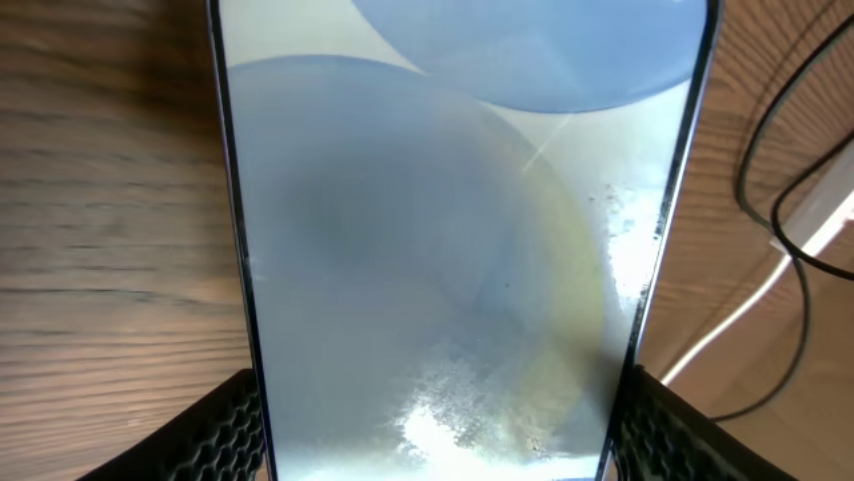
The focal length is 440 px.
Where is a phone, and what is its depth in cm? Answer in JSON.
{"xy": [458, 132], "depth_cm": 6.4}
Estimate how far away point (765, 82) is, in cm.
22.0
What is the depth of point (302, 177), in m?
0.067
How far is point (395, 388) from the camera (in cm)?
8.3
